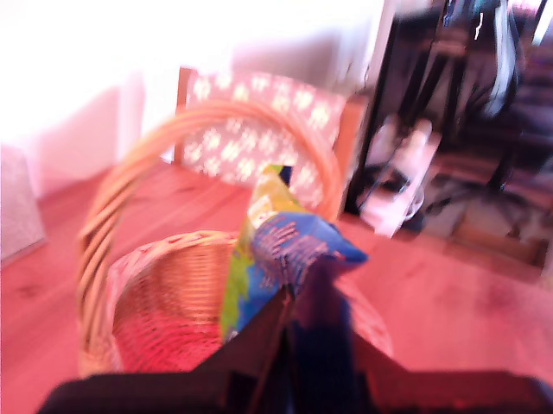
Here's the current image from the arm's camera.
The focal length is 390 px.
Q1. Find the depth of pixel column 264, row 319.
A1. 10.4 cm

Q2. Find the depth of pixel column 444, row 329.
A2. 41.7 cm

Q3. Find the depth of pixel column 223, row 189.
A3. 64.8 cm

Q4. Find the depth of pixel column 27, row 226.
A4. 46.6 cm

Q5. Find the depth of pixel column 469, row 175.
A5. 194.6 cm

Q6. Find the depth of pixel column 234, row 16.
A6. 81.2 cm

